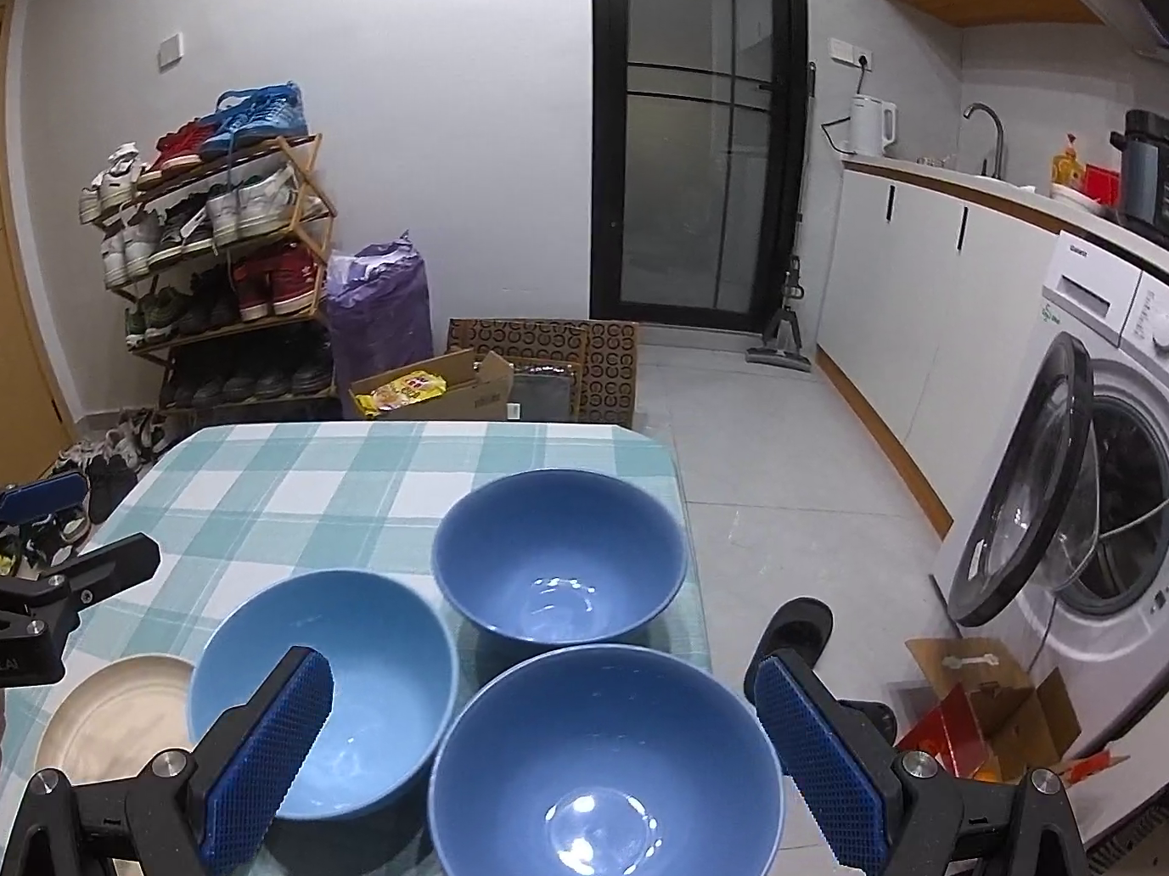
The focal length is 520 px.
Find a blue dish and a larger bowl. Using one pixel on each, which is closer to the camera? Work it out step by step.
Blue dish: at (606, 793), depth ~ 27.6 cm
Larger bowl: at (545, 556), depth ~ 42.2 cm
Depths: 27.6 < 42.2
Closer: blue dish
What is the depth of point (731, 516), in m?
1.177
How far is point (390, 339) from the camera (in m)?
1.093
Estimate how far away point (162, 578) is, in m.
0.427
